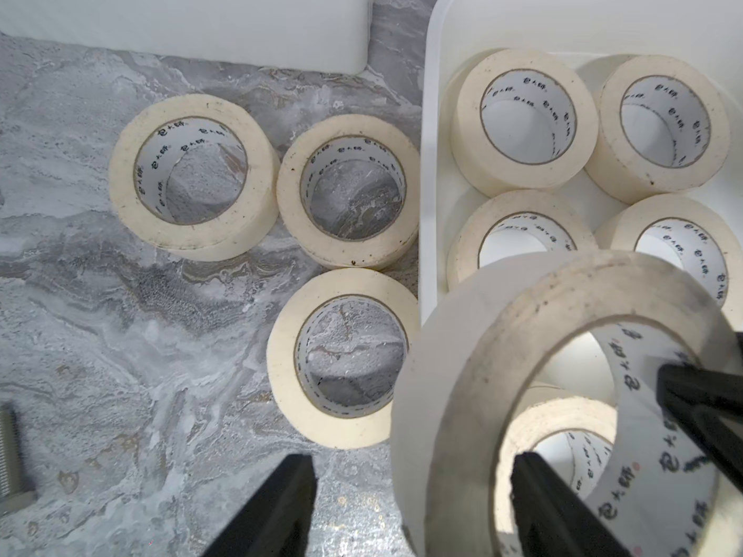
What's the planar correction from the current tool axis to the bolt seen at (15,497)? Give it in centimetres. The gripper should go 26.3 centimetres left and 14.1 centimetres down.
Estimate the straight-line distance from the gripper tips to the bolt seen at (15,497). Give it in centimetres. I estimate 31.0 centimetres.
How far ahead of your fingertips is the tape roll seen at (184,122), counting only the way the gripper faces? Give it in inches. Roughly 9.0 inches ahead of the tips.
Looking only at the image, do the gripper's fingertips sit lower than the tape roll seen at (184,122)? Yes.
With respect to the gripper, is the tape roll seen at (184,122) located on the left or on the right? Pretty sure it's left.
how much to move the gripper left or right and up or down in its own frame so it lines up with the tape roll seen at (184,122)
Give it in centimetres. Go 17.4 centimetres left and 6.4 centimetres up.
